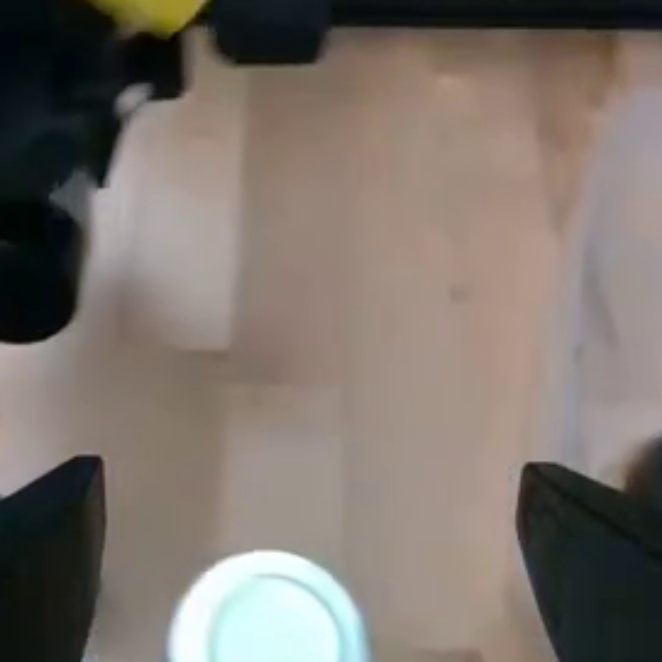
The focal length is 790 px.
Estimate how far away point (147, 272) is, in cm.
34.9
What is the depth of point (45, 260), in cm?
22.7
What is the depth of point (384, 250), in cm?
34.9
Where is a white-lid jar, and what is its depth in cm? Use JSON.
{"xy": [272, 643], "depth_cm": 18.0}
